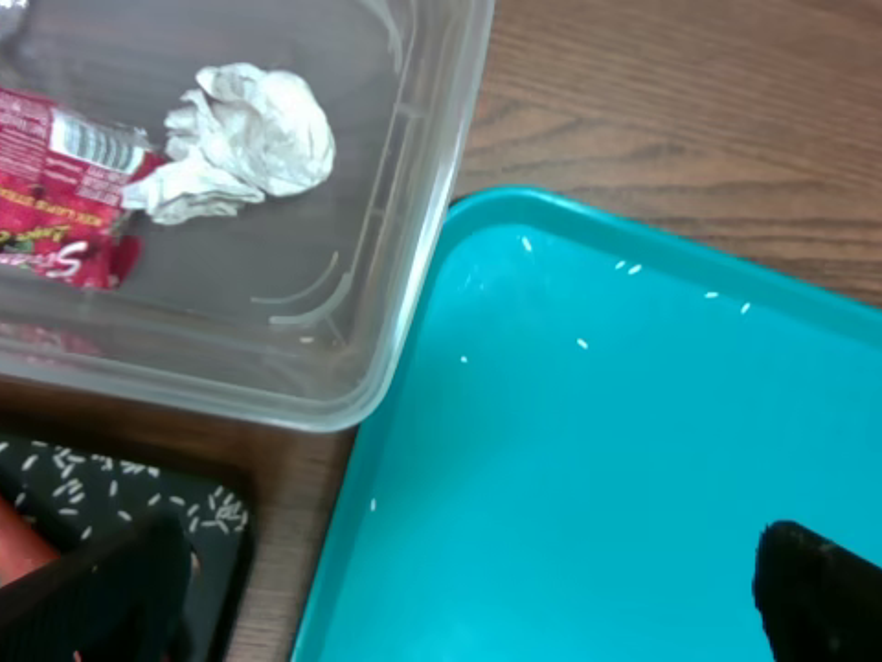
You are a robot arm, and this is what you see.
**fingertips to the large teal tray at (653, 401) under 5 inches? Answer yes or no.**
No.

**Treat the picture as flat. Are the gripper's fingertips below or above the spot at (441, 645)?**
Above.

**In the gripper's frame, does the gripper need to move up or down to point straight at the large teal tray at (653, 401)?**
Down.

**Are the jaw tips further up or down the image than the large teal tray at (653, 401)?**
Down.

